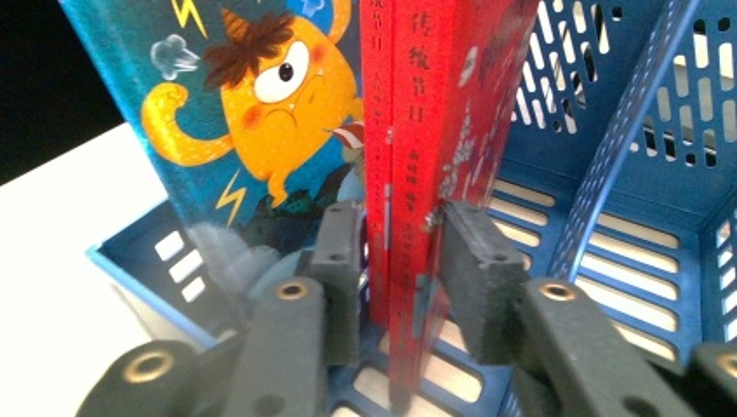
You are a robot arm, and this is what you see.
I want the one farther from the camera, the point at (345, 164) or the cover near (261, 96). That's the point at (345, 164).
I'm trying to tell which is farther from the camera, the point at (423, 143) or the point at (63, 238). That's the point at (63, 238).
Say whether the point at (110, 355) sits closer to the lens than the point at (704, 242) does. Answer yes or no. Yes
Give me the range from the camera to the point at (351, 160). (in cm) Roughly 23.3 cm from the viewpoint.
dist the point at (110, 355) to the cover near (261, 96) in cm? I'd say 16.8 cm.
